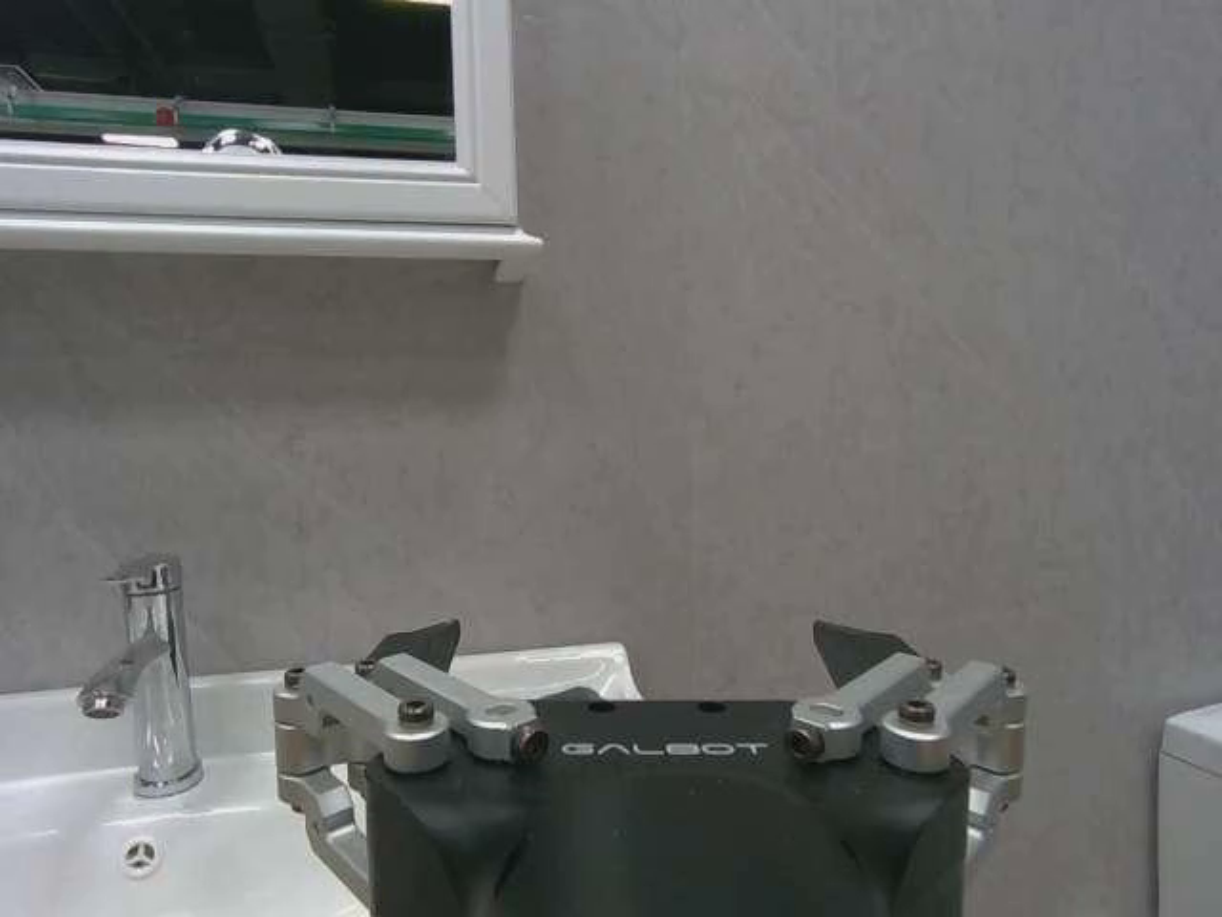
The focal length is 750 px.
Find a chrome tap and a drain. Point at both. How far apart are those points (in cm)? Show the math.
Chrome tap: pixel (167, 749), depth ≈ 59.3 cm
Drain: pixel (142, 858), depth ≈ 54.5 cm
Difference across the image ≈ 6.3 cm
Depth difference = 59.3 − 54.5 = 4.8 cm
Straight-line distance = √(difference across the image² + depth difference²) = √(6.3² + 4.8²) = 7.9 cm
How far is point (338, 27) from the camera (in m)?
0.601
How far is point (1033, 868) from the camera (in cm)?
85.9
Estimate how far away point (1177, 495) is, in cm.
88.4
